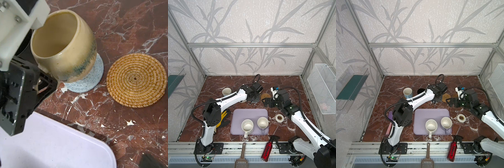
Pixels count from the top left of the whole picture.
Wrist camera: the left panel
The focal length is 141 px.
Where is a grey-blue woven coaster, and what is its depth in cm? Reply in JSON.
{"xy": [91, 79], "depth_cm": 31.4}
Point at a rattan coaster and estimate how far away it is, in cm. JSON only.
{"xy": [136, 80], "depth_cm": 27.4}
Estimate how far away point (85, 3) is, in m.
0.417
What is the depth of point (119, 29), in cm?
33.5
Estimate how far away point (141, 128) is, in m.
0.246
